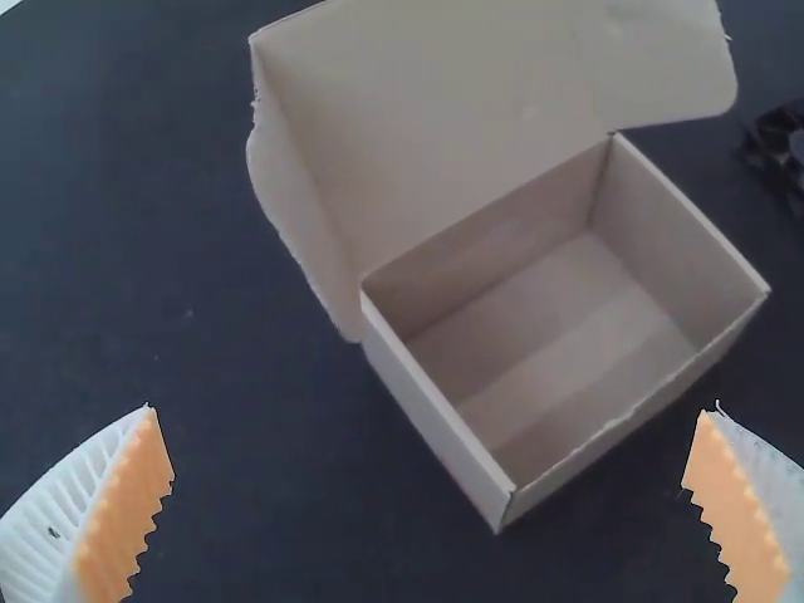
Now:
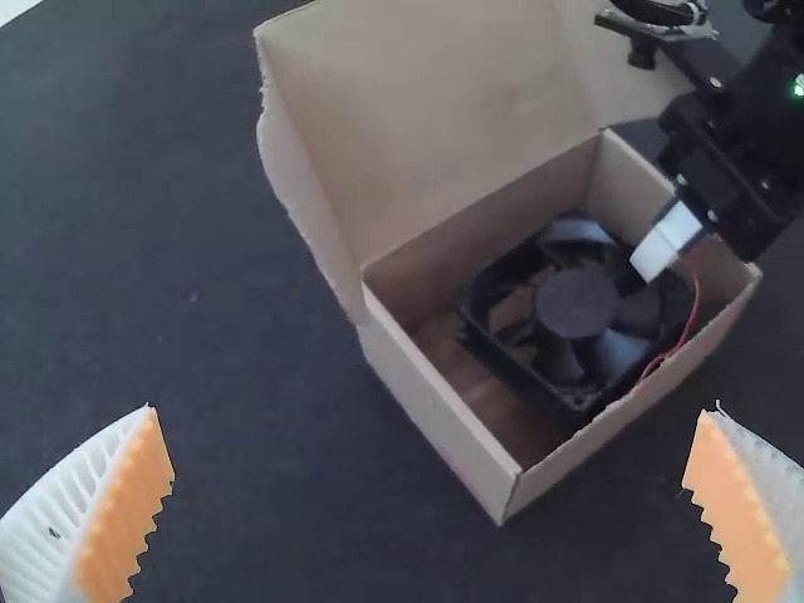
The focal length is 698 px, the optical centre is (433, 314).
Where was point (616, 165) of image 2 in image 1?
[625, 172]
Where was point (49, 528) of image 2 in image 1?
on the gripper
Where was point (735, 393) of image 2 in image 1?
[737, 401]
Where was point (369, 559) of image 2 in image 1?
[368, 567]
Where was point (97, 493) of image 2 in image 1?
on the gripper
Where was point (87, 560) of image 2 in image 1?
on the gripper
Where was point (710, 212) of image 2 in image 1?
moved
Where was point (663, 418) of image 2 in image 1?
[664, 430]
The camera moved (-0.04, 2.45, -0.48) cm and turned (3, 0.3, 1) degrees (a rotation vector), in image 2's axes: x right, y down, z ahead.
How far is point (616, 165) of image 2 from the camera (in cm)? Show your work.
In image 1: (625, 172)
Lens distortion: too large to triangulate
Depth by eye ≈ 39.1 cm
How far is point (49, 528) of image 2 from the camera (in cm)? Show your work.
In image 1: it moves with the camera, so can't triangulate
Depth by eye ≈ 8.7 cm
